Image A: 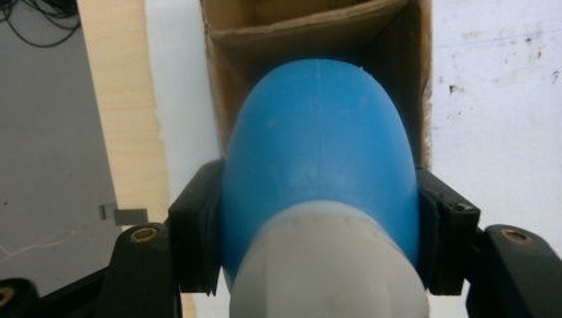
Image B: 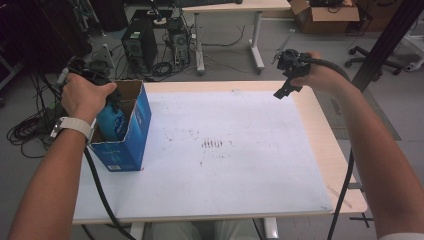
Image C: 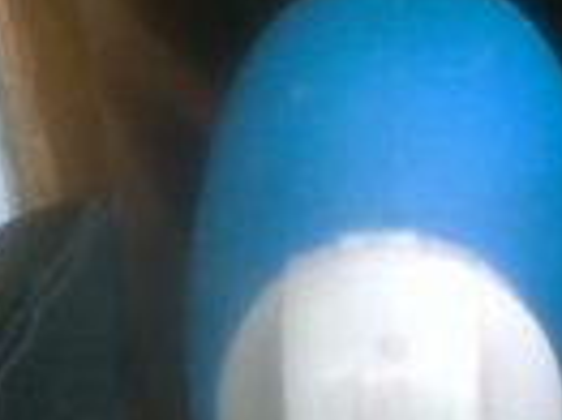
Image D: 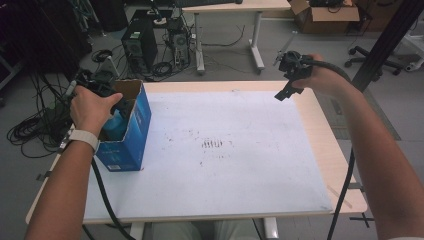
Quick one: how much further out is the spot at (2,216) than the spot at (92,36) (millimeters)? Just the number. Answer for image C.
158
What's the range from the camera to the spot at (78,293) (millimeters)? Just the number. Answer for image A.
65
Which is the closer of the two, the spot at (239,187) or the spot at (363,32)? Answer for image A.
spot at (239,187)
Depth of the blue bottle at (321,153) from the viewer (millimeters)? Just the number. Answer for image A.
75
